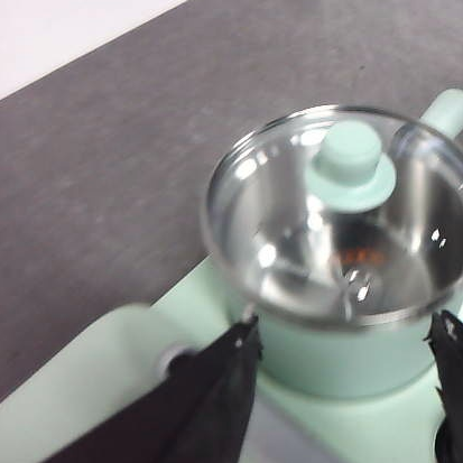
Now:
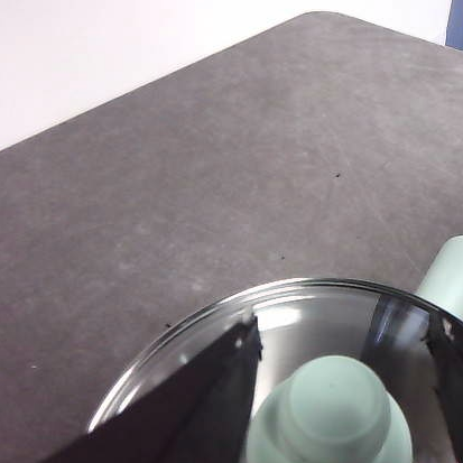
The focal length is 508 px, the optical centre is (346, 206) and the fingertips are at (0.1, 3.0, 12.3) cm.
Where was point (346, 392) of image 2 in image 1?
[360, 136]
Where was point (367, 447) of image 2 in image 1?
[369, 164]
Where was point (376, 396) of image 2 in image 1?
[376, 141]
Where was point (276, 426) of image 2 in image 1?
[320, 162]
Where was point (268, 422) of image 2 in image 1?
[315, 162]
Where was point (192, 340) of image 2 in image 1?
[266, 141]
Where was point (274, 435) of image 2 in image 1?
[318, 167]
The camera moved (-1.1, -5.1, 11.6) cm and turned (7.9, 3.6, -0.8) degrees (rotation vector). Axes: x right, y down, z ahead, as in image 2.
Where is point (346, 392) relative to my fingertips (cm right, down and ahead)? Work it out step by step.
In image 1: (360, 136)
Lens distortion: small
Without the rotation = (360, 136) rotated by (-7.9, -3.6, 0.8) degrees = (329, 206)
Parallax in y = 206 - 392 = -186 px
Pixels from centre = 206 - 206 = 0 px
Depth = (focal length · move down - pixels from centre · move ahead) / parallax = (508 · (-5.1) - 0 · 11.6) / (-186) = (-2590.8 - 0) / (-186) = -2590.8 / (-186) = 13.9 cm
Right of the camera = (x - centre x) · depth / focal length = (346 - 346) · 13.9 / 508 = 0.0 cm
Down from the camera = (y - centre y) · depth / focal length = (392 - 206) · 13.9 / 508 = 5.1 cm
From the fingertips = (right, down, depth) - fingertips = (0.0, 5.1, 13.9) - (0.1, 3.0, 12.3) = (-0.1, 2.1, 1.6) cm
Between the fingers? no
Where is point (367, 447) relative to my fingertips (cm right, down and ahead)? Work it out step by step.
In image 1: (369, 164)
Lens distortion: small
Without the rotation = (369, 164) rotated by (-7.9, -3.6, 0.8) degrees = (337, 234)
Parallax in y = 234 - 447 = -213 px
Pixels from centre = 234 - 206 = 28 px
Depth = (focal length · move down - pixels from centre · move ahead) / parallax = (508 · (-5.1) - 28 · 11.6) / (-213) = (-2590.8 - 324.8) / (-213) = -2915.6 / (-213) = 13.7 cm
Right of the camera = (x - centre x) · depth / focal length = (367 - 346) · 13.7 / 508 = 0.6 cm
Down from the camera = (y - centre y) · depth / focal length = (447 - 206) · 13.7 / 508 = 6.5 cm
From the fingertips = (right, down, depth) - fingertips = (0.6, 6.5, 13.7) - (0.1, 3.0, 12.3) = (0.5, 3.5, 1.4) cm
Between the fingers? no
